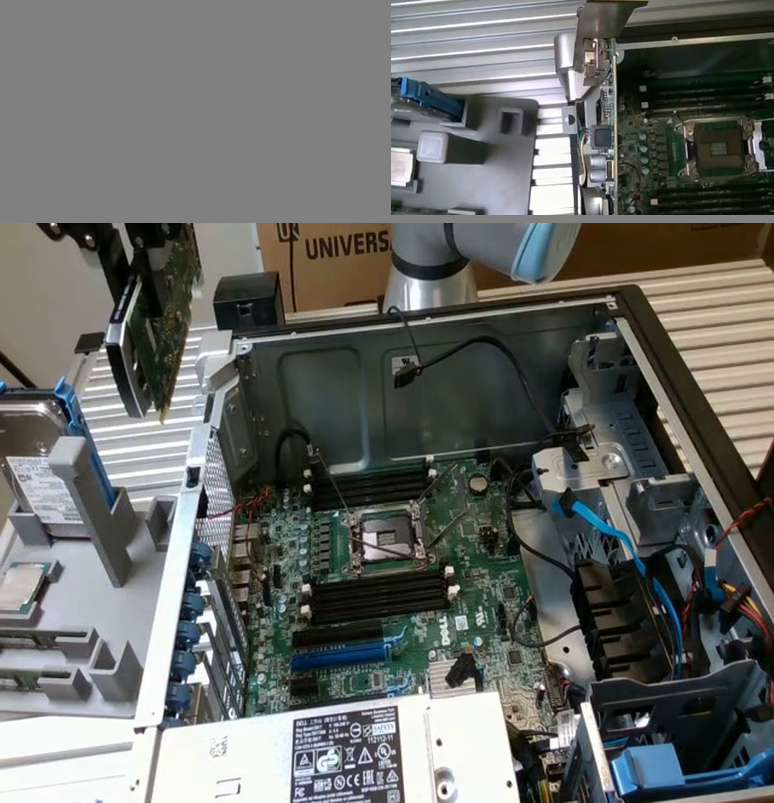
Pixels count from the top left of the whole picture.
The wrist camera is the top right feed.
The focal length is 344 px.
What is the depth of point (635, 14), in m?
0.457
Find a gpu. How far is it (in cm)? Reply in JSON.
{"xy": [600, 138], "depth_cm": 13.1}
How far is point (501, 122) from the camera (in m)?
0.413
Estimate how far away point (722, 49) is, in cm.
31.2
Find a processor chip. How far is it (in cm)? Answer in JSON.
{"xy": [396, 165], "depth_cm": 44.1}
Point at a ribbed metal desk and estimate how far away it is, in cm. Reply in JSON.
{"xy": [468, 3], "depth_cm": 47.4}
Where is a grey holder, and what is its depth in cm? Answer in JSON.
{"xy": [483, 212], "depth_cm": 44.4}
